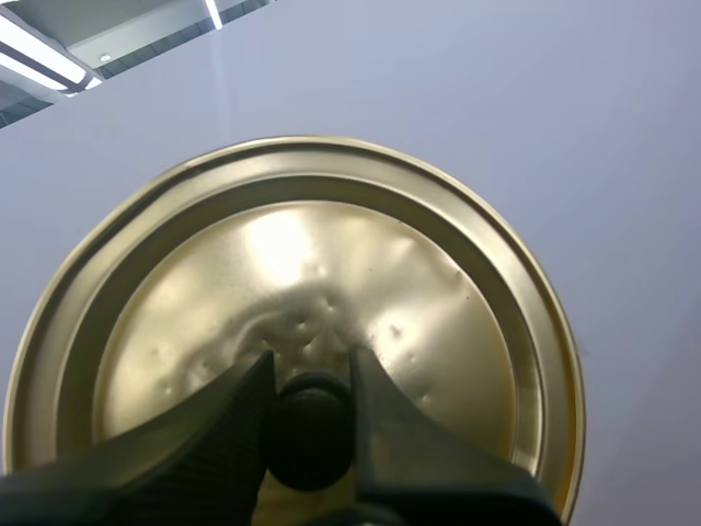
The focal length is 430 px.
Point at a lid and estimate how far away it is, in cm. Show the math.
Pixel: (308, 249)
Opposite edges: (45, 292), (572, 339)
Size in the image = √((572 − 45)² + (339 − 292)²) = 529 px
Real size ≈ 16.3 cm
Distance from the camera = focal length × real size / size in the image = 430 × 16.3 / 529 = 13.2 cm
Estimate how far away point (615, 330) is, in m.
0.409
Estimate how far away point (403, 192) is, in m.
0.136
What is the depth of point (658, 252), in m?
0.403
